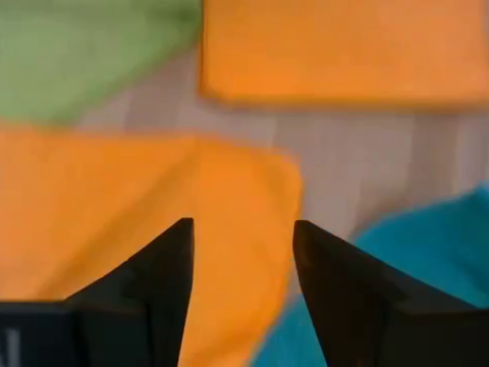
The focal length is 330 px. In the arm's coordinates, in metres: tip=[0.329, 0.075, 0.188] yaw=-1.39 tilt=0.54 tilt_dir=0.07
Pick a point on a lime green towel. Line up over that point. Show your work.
Lime green towel: pixel (35, 56)
Where the gripper would land: (214, 243)
Offset right in the picture ≈ -0.170 m
Offset up in the picture ≈ 0.171 m
Picture right, in the arm's axes = (cos(yaw), sin(yaw)) = (cos(-1.39), sin(-1.39)) = (0.180, -0.984)
Picture up, in the arm's axes = (-sin(yaw), cos(yaw)) = (0.984, 0.180)
Move = offset right * picture right + offset up * picture up = -0.170 * (0.180, -0.984) + 0.171 * (0.984, 0.180) = (0.138, 0.198) m
Goal = tip + move = (0.329, 0.075) + (0.138, 0.198) = (0.467, 0.273) m
Distance to move = sqrt(0.138^2 + 0.198^2) = 0.241 m
Lined up before moving (within 0.02 m)? 0.241 >= 0.02, so no
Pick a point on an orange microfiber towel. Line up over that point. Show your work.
Orange microfiber towel: pixel (344, 52)
Where the gripper would land: (214, 243)
Offset right in the picture ≈ 0.134 m
Offset up in the picture ≈ 0.195 m
Picture right, in the arm's axes = (cos(yaw), sin(yaw)) = (cos(-1.39), sin(-1.39)) = (0.180, -0.984)
Picture up, in the arm's axes = (-sin(yaw), cos(yaw)) = (0.984, 0.180)
Move = offset right * picture right + offset up * picture up = 0.134 * (0.180, -0.984) + 0.195 * (0.984, 0.180) = (0.216, -0.097) m
Goal = tip + move = (0.329, 0.075) + (0.216, -0.097) = (0.545, -0.022) m
Distance to move = sqrt(0.216^2 + (-0.097)^2) = 0.237 m
Lined up before moving (within 0.02 m)? 0.237 >= 0.02, so no
